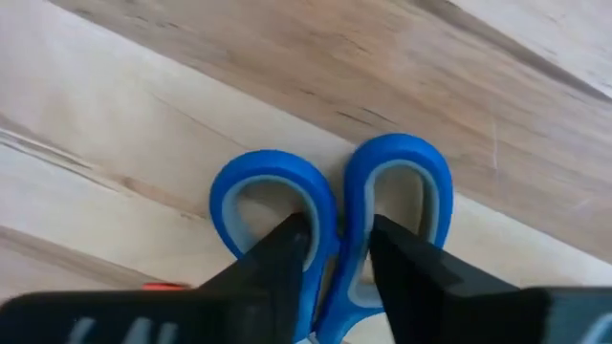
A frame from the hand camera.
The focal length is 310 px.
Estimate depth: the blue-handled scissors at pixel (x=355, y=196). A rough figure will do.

roughly 9 cm

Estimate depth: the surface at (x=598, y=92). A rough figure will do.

roughly 9 cm

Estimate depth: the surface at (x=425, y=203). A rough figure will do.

roughly 10 cm

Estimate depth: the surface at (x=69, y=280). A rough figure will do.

roughly 12 cm

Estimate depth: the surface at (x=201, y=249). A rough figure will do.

roughly 11 cm

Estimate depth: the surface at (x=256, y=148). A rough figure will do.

roughly 9 cm

